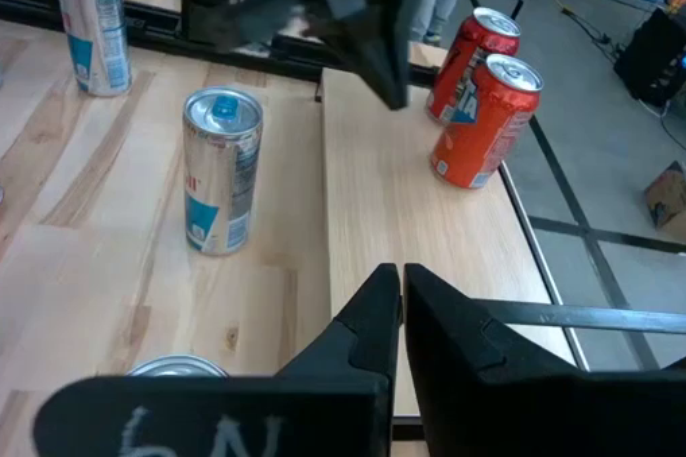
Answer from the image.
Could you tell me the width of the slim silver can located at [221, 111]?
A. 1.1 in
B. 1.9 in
B.
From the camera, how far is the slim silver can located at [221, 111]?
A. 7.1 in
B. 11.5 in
B.
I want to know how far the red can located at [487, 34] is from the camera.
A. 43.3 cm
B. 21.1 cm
A.
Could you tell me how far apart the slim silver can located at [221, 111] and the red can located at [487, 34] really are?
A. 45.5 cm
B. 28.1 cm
B.
